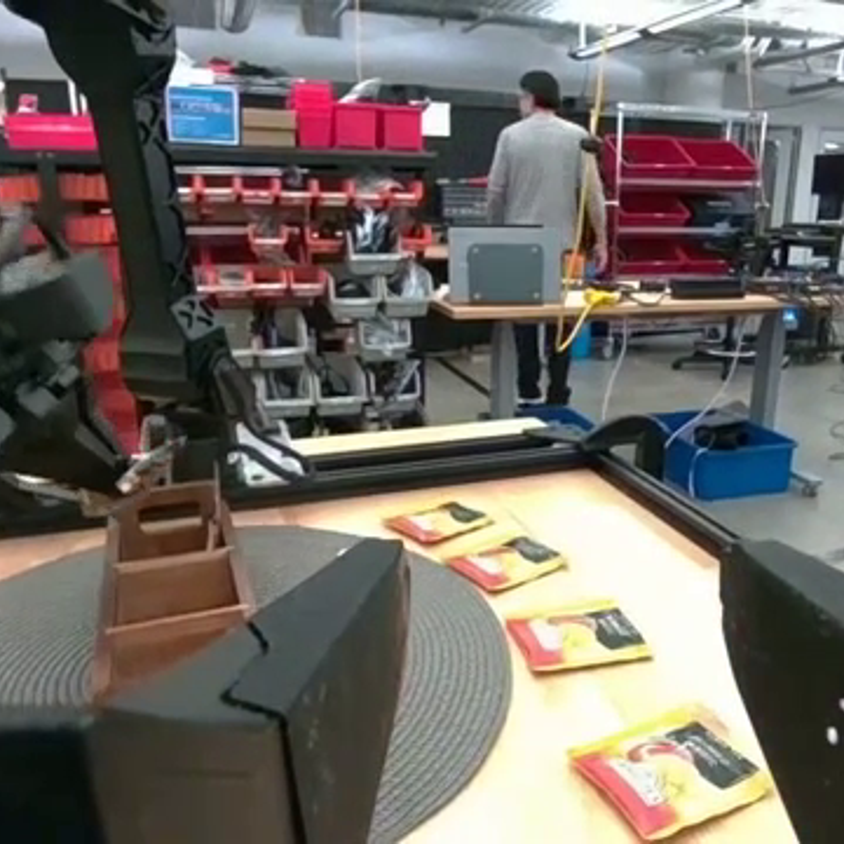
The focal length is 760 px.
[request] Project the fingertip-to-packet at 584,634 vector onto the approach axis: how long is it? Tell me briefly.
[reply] Around 296 millimeters forward.
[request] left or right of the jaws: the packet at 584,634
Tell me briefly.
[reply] My answer: right.
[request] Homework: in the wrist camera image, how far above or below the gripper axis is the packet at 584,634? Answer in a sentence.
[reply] Go 230 millimeters down.
